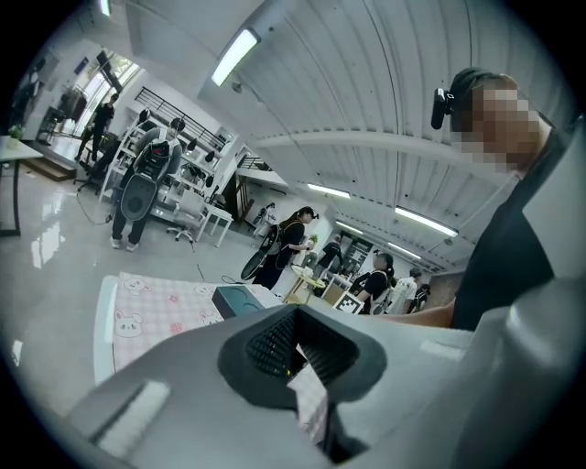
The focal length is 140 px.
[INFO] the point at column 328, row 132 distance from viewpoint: 6 ft
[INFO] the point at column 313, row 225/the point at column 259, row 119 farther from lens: the point at column 313, row 225
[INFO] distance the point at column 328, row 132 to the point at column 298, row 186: 8 ft
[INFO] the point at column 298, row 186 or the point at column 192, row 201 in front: the point at column 192, row 201
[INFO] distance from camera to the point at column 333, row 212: 15 ft
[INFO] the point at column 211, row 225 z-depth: 12 ft
